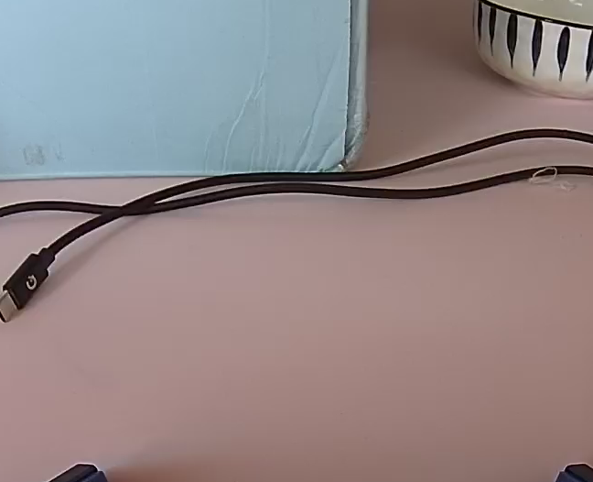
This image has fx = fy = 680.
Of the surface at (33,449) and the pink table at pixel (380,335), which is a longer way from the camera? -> the pink table at pixel (380,335)
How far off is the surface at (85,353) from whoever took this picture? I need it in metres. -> approximately 0.183 m
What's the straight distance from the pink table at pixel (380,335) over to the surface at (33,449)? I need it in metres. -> approximately 0.098 m
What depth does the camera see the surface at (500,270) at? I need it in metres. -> approximately 0.214 m
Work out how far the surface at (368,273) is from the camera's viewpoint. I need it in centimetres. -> approximately 21.3 cm
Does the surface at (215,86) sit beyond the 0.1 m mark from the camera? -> yes
